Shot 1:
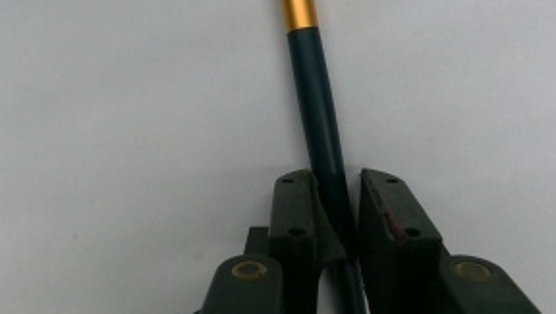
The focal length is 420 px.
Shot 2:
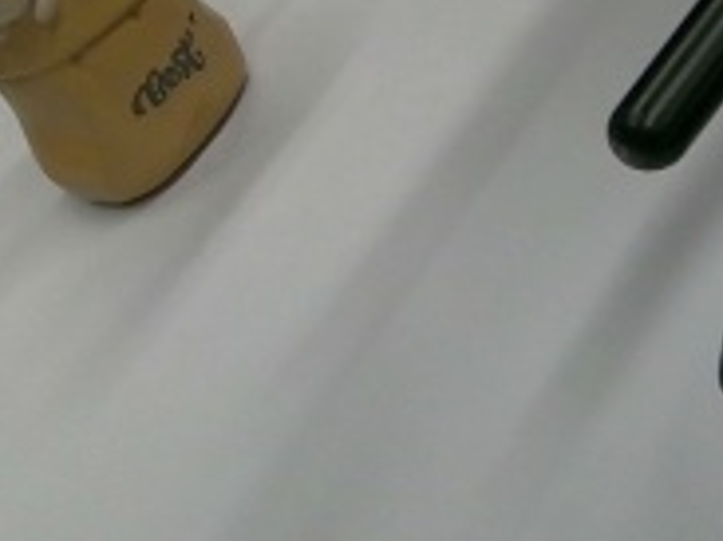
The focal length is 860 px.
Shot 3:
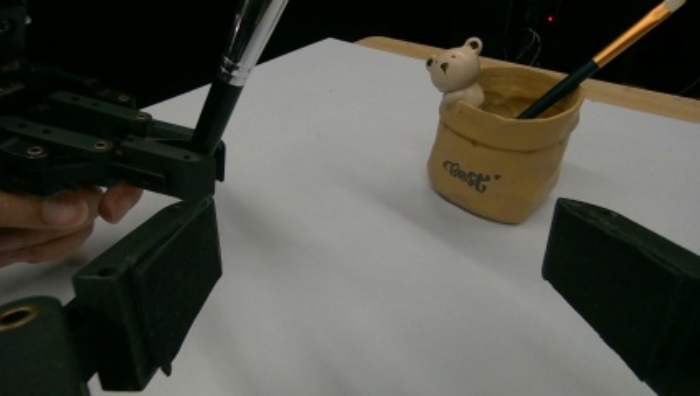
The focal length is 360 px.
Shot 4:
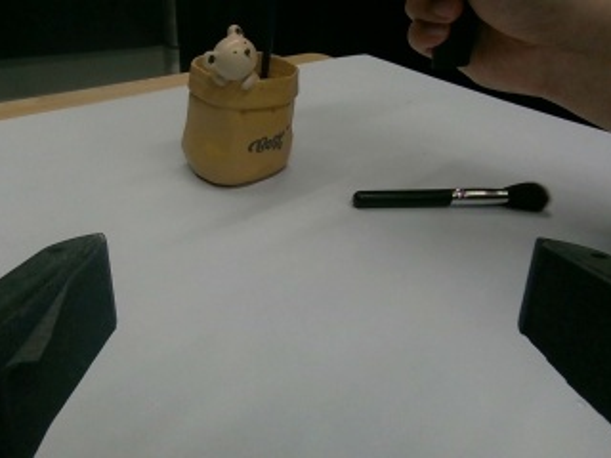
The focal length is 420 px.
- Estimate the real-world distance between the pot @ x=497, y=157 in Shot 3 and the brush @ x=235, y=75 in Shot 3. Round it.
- It comes to 14 cm.
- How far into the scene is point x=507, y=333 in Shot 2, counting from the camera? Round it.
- 20 cm or so.
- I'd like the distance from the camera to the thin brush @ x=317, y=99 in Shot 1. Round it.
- About 10 cm from the camera.
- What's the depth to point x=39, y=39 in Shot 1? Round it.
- Point x=39, y=39 in Shot 1 sits about 10 cm away.
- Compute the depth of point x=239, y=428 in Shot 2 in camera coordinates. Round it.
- Roughly 22 cm.
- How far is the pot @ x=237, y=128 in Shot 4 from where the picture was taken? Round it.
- Close to 28 cm.
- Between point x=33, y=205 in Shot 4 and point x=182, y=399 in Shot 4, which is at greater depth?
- That would be point x=33, y=205 in Shot 4.
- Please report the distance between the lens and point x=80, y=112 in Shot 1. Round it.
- Roughly 10 cm.
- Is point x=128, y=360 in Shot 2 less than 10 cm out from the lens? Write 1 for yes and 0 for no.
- 0
